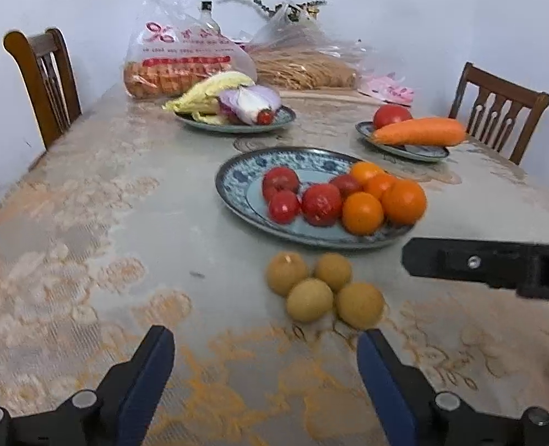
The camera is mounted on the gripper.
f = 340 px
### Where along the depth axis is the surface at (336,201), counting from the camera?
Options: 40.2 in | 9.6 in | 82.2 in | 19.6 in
9.6 in

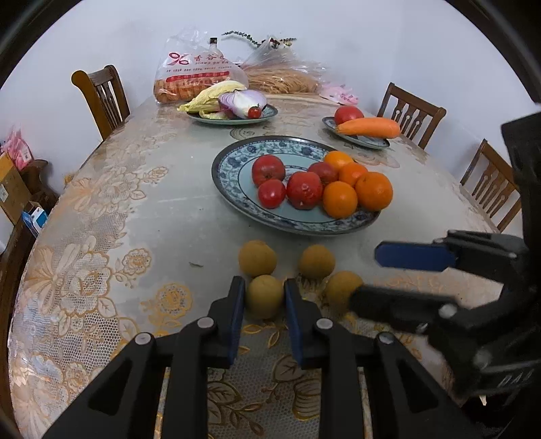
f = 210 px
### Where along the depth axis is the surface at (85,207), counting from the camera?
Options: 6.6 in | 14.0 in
6.6 in

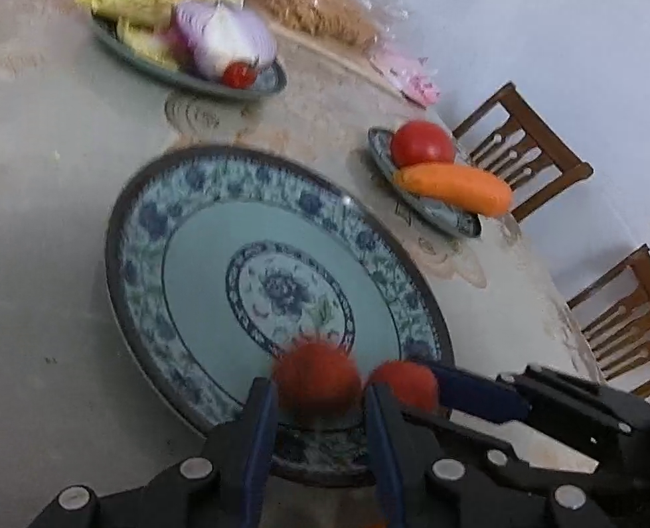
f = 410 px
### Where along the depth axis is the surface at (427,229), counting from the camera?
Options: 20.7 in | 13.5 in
13.5 in

